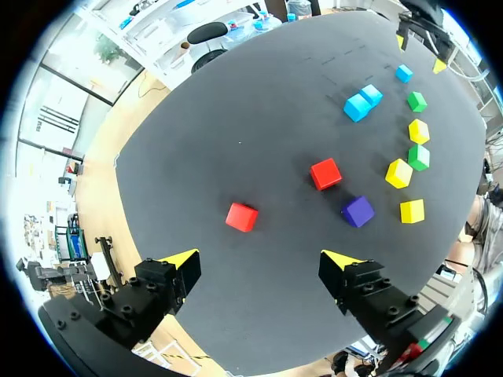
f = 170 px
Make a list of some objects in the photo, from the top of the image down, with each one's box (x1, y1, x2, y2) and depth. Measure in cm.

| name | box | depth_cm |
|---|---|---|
| blue cube | [359, 84, 384, 108] | 18.8 |
| blue cube | [343, 93, 372, 122] | 19.0 |
| red cube | [310, 158, 342, 191] | 19.2 |
| purple cube | [342, 196, 374, 228] | 17.5 |
| red cube | [226, 203, 259, 232] | 20.9 |

